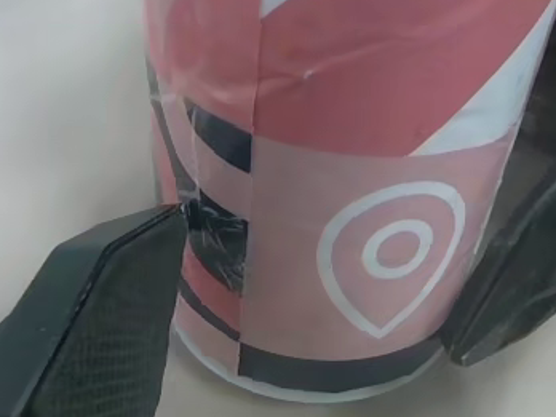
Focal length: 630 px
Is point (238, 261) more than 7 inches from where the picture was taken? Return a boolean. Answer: False
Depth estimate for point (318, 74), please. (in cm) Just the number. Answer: 8
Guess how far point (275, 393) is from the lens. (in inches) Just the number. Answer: 5
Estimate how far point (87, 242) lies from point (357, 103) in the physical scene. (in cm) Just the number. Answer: 4
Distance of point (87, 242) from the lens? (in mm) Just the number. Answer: 79
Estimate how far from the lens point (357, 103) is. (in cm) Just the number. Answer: 8
